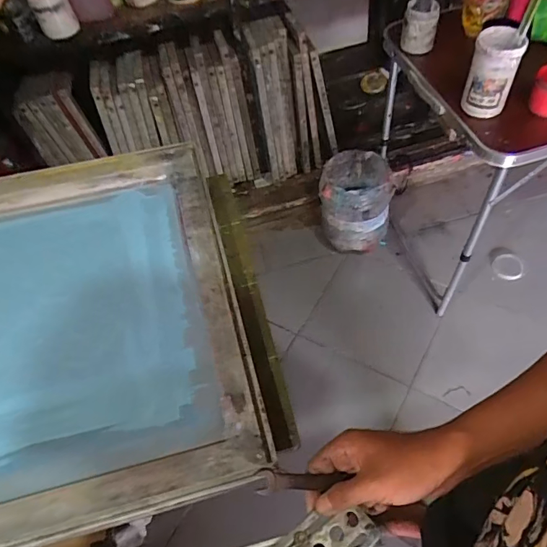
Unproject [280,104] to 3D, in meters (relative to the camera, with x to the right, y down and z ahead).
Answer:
(0.024, -0.539, 1.500)

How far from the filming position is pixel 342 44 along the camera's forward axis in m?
2.230

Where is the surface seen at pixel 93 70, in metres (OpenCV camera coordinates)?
(-0.507, -0.572, 1.348)

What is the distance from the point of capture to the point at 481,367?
1385mm

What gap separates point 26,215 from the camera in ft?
2.077

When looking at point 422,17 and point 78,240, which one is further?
point 422,17

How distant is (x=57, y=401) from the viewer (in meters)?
0.482

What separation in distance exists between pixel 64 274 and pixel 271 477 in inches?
14.50

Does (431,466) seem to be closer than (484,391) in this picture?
Yes

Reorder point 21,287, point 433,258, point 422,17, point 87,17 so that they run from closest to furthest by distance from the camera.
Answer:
point 21,287 → point 422,17 → point 87,17 → point 433,258

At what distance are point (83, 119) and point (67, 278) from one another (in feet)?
3.344

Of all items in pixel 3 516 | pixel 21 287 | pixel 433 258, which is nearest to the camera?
pixel 3 516

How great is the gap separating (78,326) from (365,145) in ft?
5.811

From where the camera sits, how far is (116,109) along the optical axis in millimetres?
1392

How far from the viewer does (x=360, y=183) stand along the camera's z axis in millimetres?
1637

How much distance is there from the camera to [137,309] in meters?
0.549

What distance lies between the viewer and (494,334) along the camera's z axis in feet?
4.723

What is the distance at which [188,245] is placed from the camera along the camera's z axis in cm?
56.6

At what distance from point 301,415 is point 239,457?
934 millimetres

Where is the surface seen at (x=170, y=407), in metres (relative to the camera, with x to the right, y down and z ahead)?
(-0.105, 0.138, 0.462)

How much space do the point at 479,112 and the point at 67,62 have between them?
1.094 metres

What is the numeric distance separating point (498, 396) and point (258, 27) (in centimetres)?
132.1

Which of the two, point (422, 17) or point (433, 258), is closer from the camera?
point (422, 17)
